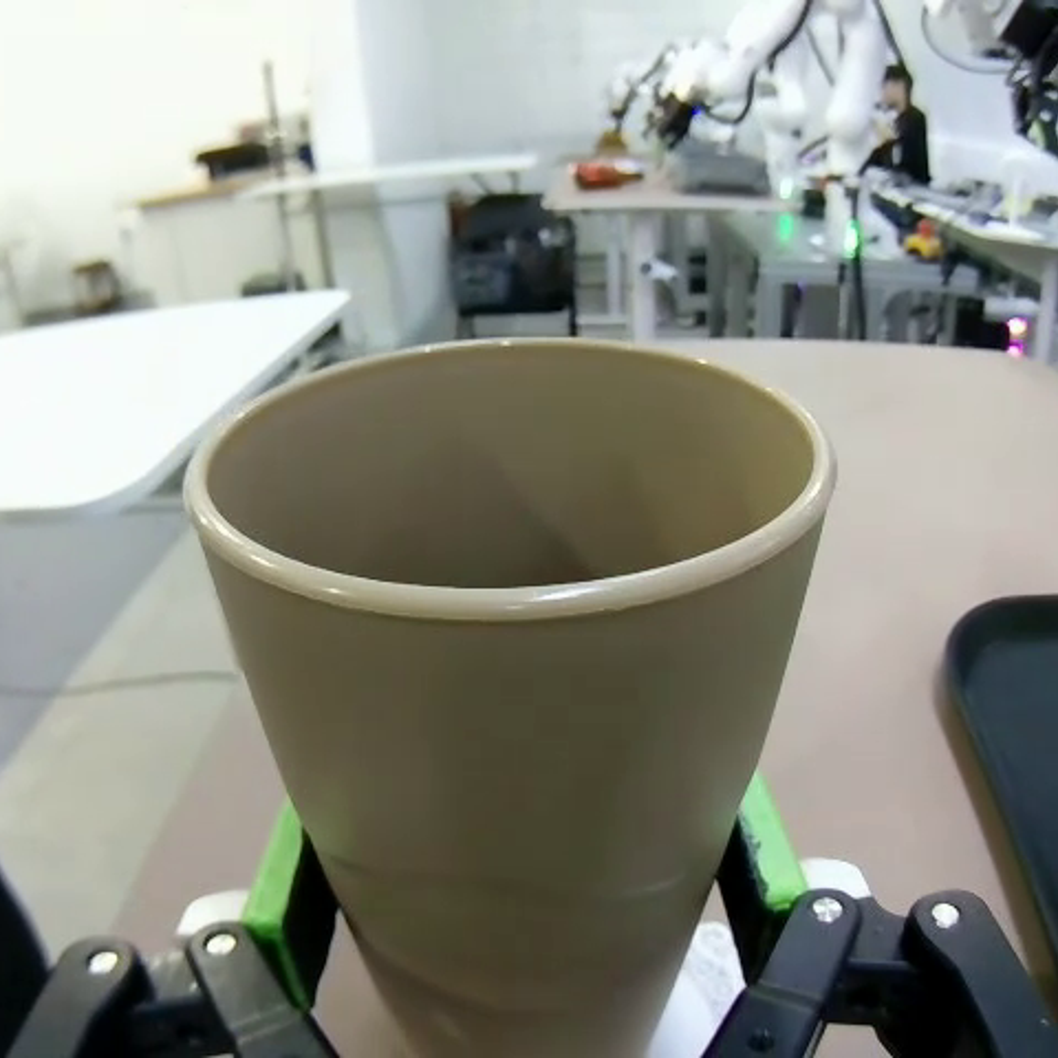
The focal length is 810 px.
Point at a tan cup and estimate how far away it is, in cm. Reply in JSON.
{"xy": [554, 803], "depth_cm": 7.7}
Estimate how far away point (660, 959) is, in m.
0.106
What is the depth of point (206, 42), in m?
3.712
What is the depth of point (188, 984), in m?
0.087
